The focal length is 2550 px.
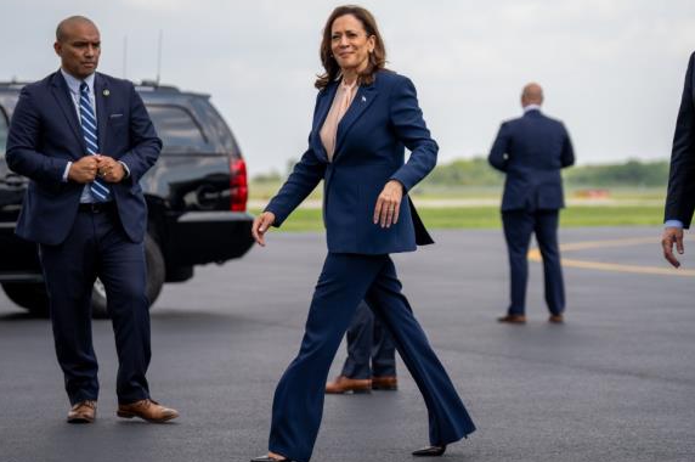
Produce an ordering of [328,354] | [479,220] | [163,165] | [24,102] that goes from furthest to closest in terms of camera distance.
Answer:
[479,220] → [163,165] → [24,102] → [328,354]

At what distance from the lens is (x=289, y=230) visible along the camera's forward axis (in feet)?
177

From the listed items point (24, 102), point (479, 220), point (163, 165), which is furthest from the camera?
point (479, 220)

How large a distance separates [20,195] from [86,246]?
7.73m

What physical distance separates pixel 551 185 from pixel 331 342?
11217mm

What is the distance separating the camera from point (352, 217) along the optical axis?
10467 mm

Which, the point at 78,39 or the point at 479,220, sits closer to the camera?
the point at 78,39

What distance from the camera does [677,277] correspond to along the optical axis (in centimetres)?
2993

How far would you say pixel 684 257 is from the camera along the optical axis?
3696 centimetres

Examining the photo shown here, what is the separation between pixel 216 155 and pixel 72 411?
8695mm

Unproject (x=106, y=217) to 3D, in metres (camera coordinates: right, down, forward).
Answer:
(-1.18, -0.07, 12.48)

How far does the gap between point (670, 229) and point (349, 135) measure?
1.96 meters

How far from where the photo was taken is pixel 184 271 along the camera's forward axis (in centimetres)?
2169

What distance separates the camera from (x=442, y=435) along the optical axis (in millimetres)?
10814

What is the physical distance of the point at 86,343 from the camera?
12728 mm

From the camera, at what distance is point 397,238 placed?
10536mm

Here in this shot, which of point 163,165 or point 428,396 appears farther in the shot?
point 163,165

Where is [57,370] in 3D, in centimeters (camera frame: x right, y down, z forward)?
(-180, 86, 1583)

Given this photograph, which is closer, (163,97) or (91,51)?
(91,51)

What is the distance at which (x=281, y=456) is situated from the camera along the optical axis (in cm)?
1044

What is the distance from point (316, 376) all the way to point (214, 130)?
11075 mm

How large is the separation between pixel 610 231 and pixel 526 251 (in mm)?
29434

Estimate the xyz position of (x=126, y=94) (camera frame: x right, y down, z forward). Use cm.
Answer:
(-110, -68, 1267)
